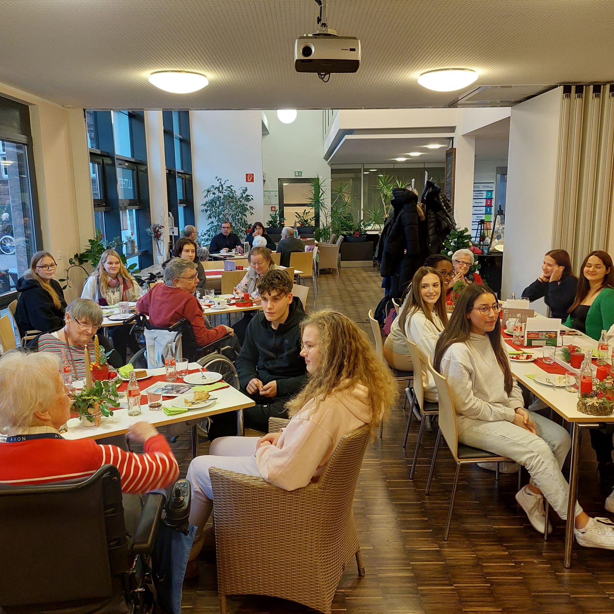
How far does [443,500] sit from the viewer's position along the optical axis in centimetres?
348

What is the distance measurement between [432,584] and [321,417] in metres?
1.14

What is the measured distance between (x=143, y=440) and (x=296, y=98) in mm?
5675

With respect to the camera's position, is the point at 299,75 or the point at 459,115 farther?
the point at 459,115

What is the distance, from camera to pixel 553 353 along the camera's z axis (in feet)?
12.2

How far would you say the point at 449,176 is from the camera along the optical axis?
37.3ft

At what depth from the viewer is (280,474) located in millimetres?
2240

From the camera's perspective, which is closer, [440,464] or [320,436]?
[320,436]

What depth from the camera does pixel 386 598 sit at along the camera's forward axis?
8.59 ft

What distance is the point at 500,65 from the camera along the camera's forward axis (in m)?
5.36

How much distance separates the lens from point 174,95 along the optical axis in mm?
6496

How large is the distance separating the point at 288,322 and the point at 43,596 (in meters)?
2.20

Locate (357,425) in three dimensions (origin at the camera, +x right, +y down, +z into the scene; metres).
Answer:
(0.20, 0.48, 2.29)

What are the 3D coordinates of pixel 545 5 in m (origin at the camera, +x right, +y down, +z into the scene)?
(1.55, -1.96, 3.68)

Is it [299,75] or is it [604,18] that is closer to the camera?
[604,18]

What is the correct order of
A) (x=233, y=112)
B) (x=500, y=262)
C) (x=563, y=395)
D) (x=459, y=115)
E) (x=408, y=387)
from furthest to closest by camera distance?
(x=233, y=112) → (x=459, y=115) → (x=500, y=262) → (x=408, y=387) → (x=563, y=395)

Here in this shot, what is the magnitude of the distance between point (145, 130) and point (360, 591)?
981 centimetres

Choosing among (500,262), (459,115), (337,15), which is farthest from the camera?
(459,115)

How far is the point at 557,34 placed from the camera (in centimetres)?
437

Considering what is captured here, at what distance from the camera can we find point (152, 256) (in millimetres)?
11398

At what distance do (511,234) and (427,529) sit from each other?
5.38 meters

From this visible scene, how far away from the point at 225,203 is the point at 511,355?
11.3 metres

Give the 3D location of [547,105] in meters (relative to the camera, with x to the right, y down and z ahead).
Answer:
(2.79, -2.34, 6.61)
